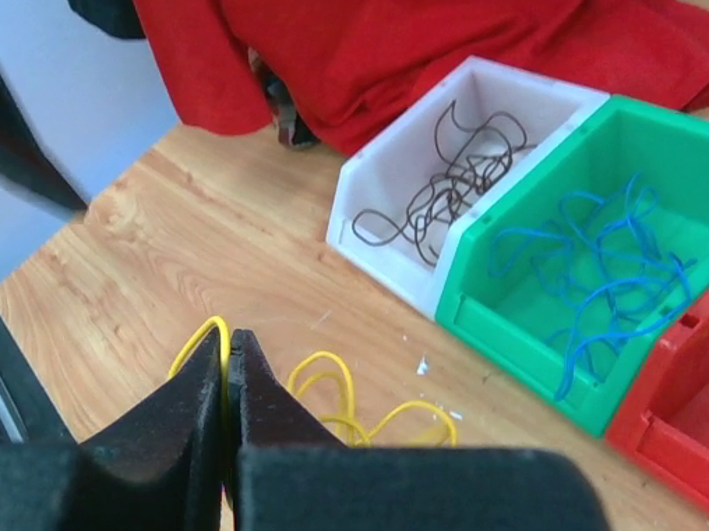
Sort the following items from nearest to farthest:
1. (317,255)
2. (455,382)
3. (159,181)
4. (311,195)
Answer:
(455,382), (317,255), (311,195), (159,181)

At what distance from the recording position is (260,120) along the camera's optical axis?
463mm

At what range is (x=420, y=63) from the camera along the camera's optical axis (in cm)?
52.7

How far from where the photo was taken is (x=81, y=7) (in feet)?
1.450

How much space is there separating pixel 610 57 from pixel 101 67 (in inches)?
20.93

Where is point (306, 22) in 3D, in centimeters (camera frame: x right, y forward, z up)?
(-3.8, 46.6, 18.9)

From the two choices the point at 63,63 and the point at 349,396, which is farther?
the point at 63,63

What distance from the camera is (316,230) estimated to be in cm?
54.4

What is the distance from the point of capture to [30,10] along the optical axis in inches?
23.71

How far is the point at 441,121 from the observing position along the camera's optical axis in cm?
48.9

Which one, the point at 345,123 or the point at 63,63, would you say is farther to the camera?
the point at 63,63

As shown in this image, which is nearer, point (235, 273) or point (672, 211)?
point (672, 211)

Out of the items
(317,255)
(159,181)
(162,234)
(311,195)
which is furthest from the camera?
(159,181)

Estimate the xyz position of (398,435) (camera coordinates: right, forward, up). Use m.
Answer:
(0.027, 0.402, -0.111)

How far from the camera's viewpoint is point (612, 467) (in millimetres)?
355

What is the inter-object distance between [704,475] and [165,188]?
55.1 centimetres

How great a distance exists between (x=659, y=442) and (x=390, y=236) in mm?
235

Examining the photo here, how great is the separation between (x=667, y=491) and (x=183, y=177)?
1.734ft

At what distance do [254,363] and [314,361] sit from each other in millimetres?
347

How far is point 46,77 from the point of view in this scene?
0.640 m

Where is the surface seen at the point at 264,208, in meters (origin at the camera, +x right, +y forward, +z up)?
(-0.089, 0.586, 0.056)

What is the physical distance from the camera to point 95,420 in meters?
0.485

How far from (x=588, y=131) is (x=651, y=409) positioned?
17.6 centimetres
